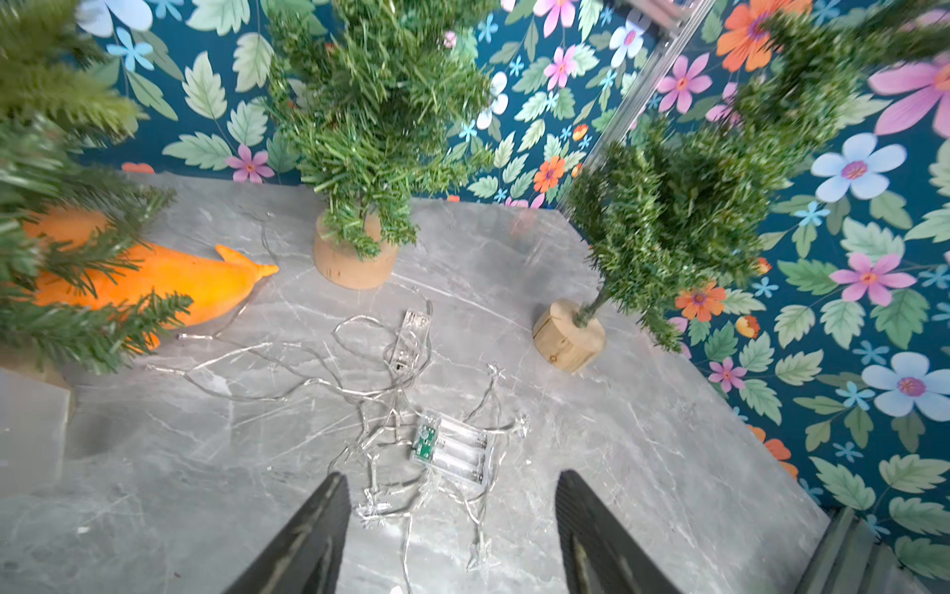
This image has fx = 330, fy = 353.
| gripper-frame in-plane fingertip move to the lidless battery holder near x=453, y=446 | left 6 millimetres, then down 198 millimetres |
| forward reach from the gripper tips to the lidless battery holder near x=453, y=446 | 183 millimetres |
